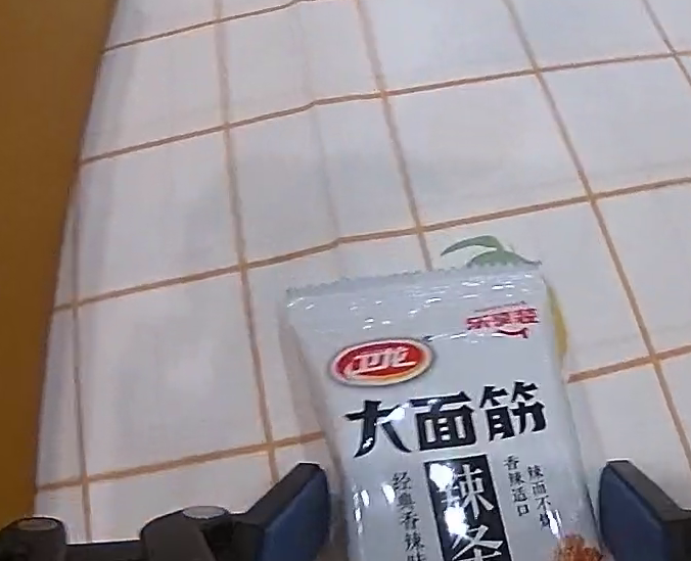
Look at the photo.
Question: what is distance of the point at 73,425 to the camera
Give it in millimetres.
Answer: About 185 mm.

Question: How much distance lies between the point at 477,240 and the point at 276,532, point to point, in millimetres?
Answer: About 108 mm.

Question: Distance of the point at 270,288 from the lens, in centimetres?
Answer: Depth: 19.8 cm.

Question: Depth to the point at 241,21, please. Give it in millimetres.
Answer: Roughly 249 mm from the viewpoint.

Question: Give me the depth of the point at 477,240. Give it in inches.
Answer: 7.8 in.

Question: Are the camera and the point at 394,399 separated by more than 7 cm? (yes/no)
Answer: Yes

